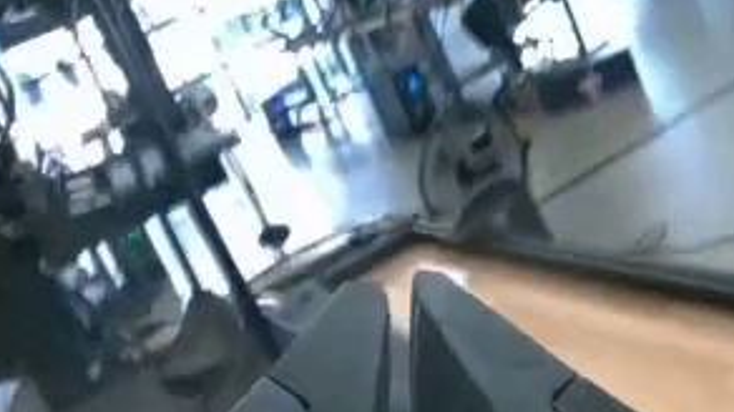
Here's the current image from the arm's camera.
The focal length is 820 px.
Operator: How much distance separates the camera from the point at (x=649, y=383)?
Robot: 0.47 m or so.
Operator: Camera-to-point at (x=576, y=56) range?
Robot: Maybe 4.77 m.
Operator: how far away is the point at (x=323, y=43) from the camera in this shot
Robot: Maybe 4.77 m.
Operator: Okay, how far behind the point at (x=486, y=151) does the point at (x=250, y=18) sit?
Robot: Roughly 1.53 m farther from the camera.
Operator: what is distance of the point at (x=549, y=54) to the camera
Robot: Depth: 4.77 m.
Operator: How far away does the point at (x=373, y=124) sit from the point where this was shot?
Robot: Around 4.78 m.
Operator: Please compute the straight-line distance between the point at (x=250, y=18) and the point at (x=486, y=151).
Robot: Roughly 2.09 m in a straight line.
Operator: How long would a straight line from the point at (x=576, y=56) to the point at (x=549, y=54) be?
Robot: Somewhere around 0.16 m.
